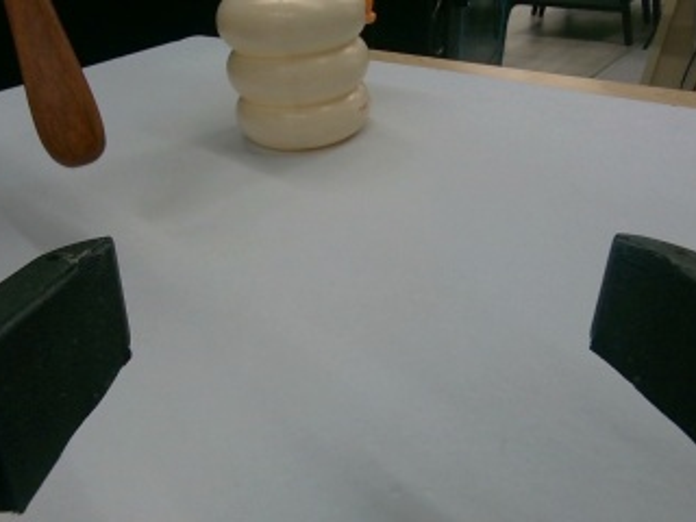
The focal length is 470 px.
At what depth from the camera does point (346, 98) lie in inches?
13.08

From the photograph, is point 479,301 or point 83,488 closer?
point 83,488

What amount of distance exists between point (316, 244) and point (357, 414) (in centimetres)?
10.6

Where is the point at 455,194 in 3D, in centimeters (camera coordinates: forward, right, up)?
(28.1, 6.3, 3.9)

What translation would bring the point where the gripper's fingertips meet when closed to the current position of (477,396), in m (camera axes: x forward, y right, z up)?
(0.057, 0.042, -0.042)

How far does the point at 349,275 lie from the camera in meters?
0.23

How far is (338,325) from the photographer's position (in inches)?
7.95

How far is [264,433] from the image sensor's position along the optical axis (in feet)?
0.53

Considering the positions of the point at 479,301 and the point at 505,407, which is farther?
the point at 479,301

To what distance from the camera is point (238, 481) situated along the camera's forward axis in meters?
0.15

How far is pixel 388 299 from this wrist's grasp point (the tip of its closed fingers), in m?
0.10

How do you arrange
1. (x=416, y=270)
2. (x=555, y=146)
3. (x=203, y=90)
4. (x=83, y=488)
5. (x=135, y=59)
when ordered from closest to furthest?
(x=83, y=488)
(x=416, y=270)
(x=555, y=146)
(x=203, y=90)
(x=135, y=59)

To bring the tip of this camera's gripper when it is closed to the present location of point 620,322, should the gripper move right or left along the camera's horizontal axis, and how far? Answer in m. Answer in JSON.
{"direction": "right", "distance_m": 0.046}

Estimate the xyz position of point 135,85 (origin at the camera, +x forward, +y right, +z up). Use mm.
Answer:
(504, -232, 192)

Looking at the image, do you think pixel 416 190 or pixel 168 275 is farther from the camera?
pixel 416 190

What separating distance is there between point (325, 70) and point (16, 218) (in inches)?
8.72

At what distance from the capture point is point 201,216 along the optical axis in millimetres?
280

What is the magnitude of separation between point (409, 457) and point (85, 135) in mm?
194

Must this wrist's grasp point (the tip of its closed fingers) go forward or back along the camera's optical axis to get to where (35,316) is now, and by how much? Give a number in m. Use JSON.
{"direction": "back", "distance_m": 0.049}

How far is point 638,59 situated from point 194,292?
3182 mm

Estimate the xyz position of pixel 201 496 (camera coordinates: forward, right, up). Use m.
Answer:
(0.146, -0.046, -0.074)

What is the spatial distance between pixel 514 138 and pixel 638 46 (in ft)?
10.60

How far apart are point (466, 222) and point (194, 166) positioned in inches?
7.73

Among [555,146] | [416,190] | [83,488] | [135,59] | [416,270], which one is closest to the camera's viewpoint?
[83,488]

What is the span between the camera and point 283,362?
188 millimetres

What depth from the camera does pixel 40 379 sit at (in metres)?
0.07

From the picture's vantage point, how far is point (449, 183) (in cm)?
29.2
